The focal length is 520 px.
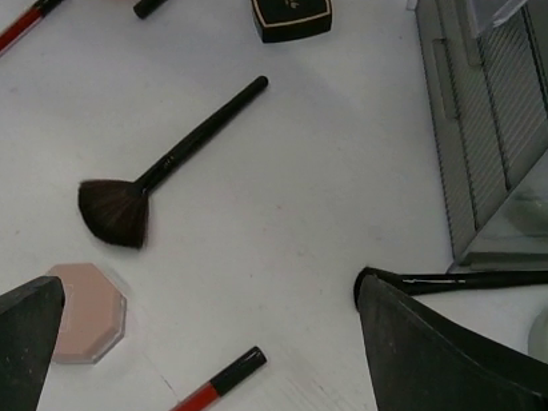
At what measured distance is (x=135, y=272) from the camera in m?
0.37

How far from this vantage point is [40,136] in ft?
1.42

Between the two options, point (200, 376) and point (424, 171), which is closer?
point (200, 376)

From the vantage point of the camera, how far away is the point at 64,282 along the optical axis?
34.2 centimetres

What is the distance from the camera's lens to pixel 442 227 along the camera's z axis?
0.38m

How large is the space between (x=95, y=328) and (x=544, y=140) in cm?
27.3

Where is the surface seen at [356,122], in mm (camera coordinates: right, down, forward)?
(65, -66, 428)

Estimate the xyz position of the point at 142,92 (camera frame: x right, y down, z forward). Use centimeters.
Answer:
(-11.4, -9.7, 44.9)

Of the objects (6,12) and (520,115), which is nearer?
(520,115)

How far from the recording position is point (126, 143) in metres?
0.43

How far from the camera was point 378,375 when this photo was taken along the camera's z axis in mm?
136

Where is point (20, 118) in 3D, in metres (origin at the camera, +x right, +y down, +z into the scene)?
(-0.221, -0.077, 0.443)

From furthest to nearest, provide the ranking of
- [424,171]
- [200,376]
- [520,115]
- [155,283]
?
[424,171], [155,283], [200,376], [520,115]

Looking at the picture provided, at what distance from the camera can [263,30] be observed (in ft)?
1.50

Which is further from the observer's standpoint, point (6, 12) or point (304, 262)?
point (6, 12)

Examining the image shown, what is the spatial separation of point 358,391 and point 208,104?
255 mm

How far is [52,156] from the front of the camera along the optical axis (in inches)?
16.63

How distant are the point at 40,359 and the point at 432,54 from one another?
1.228 ft

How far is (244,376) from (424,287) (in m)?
0.14

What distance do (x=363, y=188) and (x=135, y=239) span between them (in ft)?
0.57

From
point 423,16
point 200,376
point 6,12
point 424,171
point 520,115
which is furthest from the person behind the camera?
point 6,12

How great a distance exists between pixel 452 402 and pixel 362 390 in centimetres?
25.6

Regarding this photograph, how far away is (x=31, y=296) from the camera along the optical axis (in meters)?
0.12
